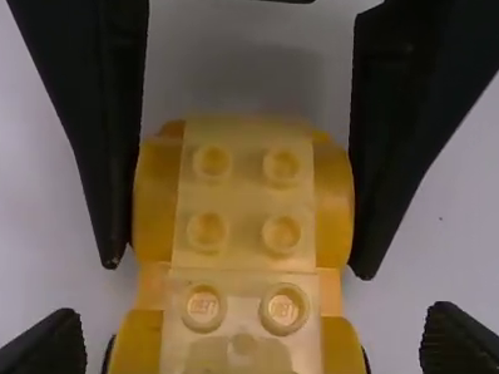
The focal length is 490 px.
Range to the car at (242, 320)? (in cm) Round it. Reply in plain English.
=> Roughly 10 cm.
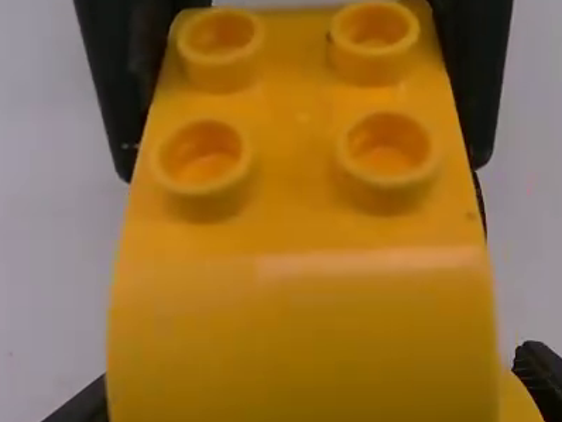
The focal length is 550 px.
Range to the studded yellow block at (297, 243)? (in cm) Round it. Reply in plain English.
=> Roughly 5 cm.
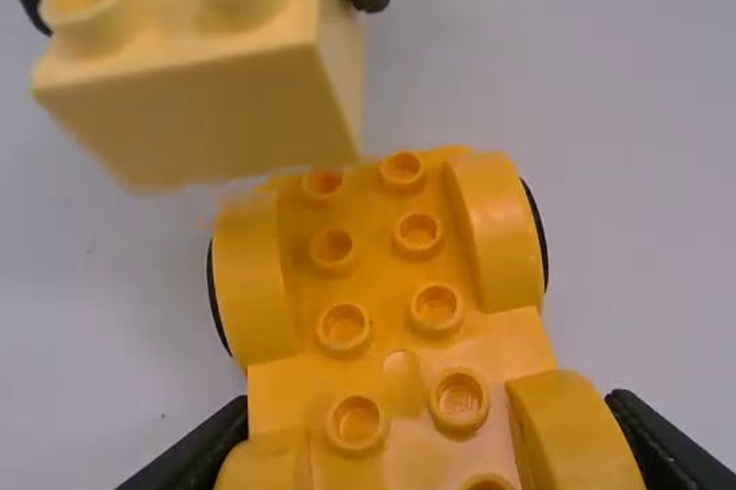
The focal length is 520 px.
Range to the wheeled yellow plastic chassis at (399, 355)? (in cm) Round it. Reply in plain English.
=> Roughly 9 cm.
